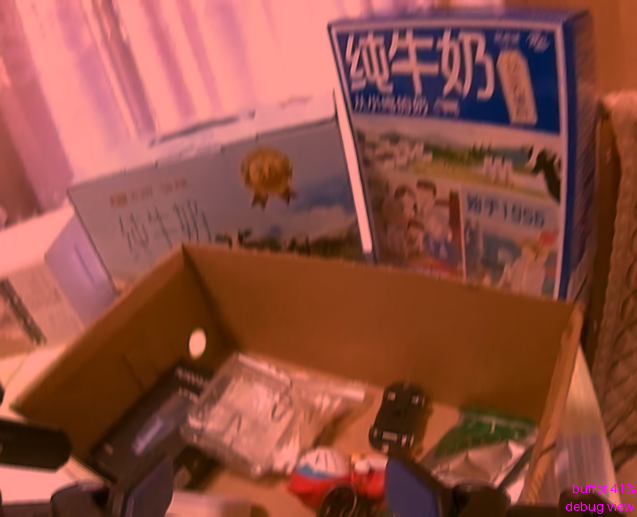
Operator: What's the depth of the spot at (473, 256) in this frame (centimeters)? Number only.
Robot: 46.6
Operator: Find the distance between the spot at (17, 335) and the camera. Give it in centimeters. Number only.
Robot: 55.8
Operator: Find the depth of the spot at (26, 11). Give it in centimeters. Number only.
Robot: 123.1
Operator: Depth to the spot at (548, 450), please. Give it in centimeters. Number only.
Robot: 19.4
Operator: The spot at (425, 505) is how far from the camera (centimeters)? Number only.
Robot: 9.8
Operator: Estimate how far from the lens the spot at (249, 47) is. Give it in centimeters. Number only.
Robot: 130.0
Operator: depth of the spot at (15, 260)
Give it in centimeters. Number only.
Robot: 51.2
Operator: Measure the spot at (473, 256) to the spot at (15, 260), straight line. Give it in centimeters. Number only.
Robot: 51.2
